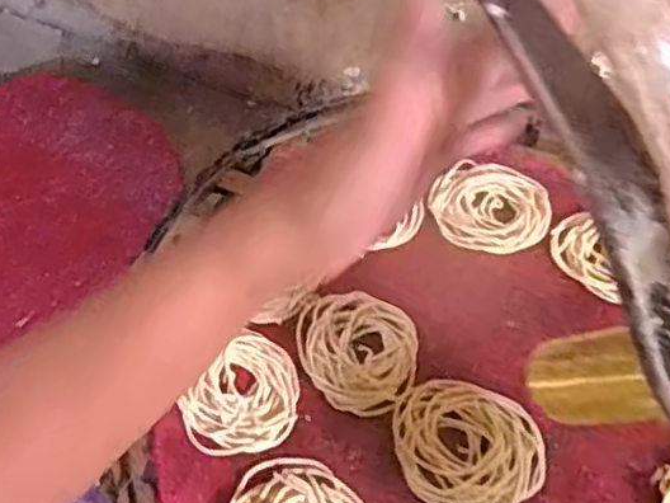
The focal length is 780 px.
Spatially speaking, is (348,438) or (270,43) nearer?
(348,438)

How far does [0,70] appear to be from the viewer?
96.4 cm

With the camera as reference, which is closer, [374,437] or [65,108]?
[374,437]

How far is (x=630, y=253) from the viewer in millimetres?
276

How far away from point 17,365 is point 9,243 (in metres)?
0.571

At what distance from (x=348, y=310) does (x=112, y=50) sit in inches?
24.93

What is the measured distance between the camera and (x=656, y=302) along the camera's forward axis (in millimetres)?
276

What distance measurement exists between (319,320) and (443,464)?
0.331 feet

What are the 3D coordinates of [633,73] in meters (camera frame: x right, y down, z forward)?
(0.091, -0.057, 0.257)

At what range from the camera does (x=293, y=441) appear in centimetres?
43.1

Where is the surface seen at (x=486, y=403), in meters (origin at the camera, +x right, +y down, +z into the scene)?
(0.077, 0.079, 0.455)

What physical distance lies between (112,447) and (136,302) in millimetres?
66

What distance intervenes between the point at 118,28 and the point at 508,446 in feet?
2.365

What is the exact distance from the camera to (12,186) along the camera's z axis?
2.767 ft

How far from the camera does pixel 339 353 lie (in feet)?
1.512

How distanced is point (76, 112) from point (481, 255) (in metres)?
0.585

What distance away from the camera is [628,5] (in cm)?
25.5

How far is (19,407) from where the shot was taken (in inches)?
11.52

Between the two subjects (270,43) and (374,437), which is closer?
(374,437)

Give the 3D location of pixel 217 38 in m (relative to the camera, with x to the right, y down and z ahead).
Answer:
(-0.140, -0.255, 0.901)

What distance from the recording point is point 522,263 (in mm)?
508
